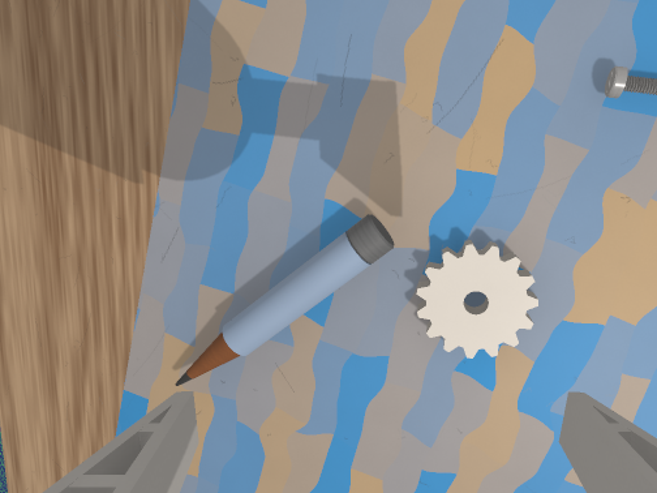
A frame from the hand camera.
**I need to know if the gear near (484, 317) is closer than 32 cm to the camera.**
yes

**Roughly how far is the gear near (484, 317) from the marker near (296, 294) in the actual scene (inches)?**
3.3 in

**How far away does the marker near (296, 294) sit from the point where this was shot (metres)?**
0.213 m

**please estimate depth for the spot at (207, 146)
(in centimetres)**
23.0 cm

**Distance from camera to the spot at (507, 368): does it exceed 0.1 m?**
yes

